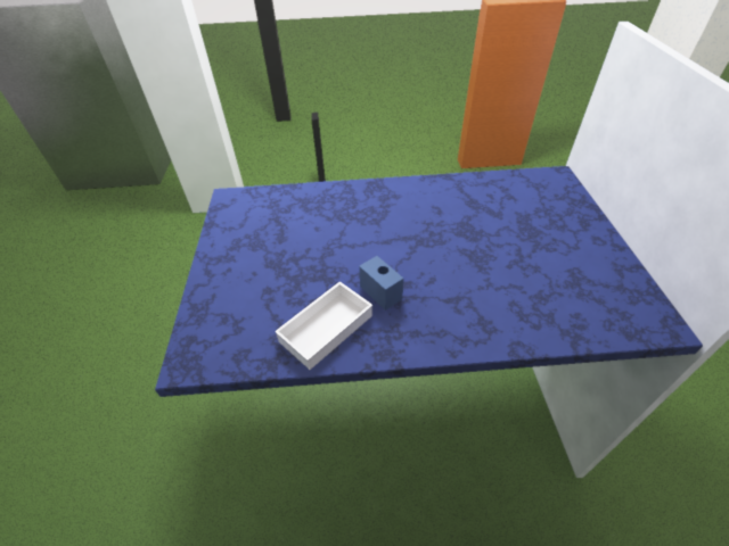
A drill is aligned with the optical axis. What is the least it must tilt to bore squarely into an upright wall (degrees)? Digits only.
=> 46
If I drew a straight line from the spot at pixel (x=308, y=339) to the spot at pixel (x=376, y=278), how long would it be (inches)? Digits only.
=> 6.9
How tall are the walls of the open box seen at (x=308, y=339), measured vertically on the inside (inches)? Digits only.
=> 1.2
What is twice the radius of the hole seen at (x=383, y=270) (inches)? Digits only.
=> 0.9
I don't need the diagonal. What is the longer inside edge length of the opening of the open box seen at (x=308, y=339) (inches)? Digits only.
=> 6.2
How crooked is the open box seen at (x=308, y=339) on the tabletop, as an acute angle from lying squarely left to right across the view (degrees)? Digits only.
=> 47
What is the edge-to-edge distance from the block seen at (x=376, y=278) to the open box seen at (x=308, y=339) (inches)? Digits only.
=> 1.1
